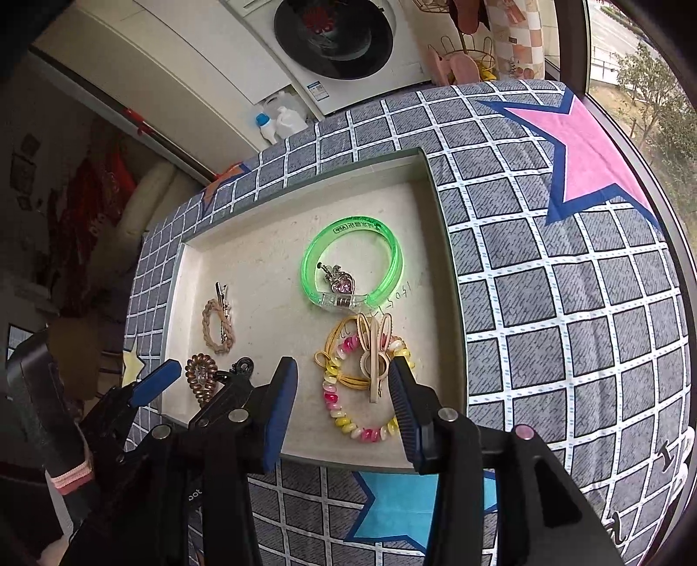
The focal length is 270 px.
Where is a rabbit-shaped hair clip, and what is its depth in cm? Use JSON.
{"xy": [373, 338], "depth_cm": 16.0}
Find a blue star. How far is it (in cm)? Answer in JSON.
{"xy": [390, 515], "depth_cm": 13.5}
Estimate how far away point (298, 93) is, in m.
1.01
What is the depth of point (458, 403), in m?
0.14
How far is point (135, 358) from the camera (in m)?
0.35
